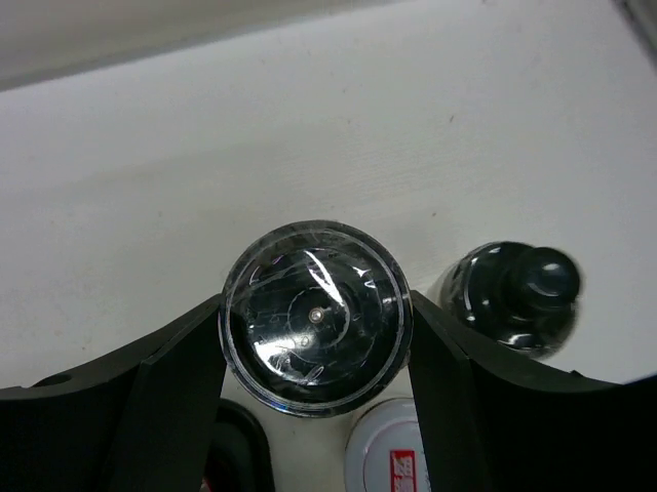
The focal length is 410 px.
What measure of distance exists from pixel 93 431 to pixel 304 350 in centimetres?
6.8

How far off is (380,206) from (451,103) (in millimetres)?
116

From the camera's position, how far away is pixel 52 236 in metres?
0.32

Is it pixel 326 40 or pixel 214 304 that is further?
pixel 326 40

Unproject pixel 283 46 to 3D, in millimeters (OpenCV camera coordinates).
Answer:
(-43, -188, 371)

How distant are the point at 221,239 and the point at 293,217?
0.191ft

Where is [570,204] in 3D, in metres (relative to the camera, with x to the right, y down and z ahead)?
(0.188, -0.035, 0.314)

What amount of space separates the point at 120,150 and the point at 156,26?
0.432 ft

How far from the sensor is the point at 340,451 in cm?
26.5

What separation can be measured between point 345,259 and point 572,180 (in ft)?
0.90

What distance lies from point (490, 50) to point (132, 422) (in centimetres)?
40.2

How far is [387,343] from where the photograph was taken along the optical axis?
0.12 m

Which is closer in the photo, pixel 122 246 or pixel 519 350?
pixel 519 350

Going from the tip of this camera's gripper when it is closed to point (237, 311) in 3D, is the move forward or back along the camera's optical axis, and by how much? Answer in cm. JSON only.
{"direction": "back", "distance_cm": 2.4}

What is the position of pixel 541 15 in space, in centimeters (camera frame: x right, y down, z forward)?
(19.8, -21.9, 37.3)

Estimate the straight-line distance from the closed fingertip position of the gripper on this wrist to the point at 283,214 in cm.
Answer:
17.9

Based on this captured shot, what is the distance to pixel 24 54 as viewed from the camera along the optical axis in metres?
0.37

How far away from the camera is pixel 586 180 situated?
31.9 cm

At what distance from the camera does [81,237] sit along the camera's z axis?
0.32m

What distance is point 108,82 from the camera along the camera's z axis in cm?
36.6

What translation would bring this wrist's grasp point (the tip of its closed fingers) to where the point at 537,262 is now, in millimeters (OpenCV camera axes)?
(84, -14, 4)

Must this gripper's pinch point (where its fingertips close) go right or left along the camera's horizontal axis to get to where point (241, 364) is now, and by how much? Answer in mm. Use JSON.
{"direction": "left", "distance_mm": 22}

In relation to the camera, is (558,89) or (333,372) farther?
(558,89)

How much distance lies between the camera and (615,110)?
339mm

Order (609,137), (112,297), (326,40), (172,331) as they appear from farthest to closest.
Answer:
(326,40) → (609,137) → (112,297) → (172,331)

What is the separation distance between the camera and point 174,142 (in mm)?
343

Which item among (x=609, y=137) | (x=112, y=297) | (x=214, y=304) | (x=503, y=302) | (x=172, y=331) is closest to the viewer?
(x=172, y=331)
